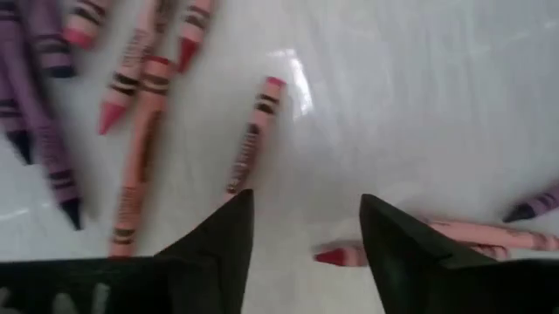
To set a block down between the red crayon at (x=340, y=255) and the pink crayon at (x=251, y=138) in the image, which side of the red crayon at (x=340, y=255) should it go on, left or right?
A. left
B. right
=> A
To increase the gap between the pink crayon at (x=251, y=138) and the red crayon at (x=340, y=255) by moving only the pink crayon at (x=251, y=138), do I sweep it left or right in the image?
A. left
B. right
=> A
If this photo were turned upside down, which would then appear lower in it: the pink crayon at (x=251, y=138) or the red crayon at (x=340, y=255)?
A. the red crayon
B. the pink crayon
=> B
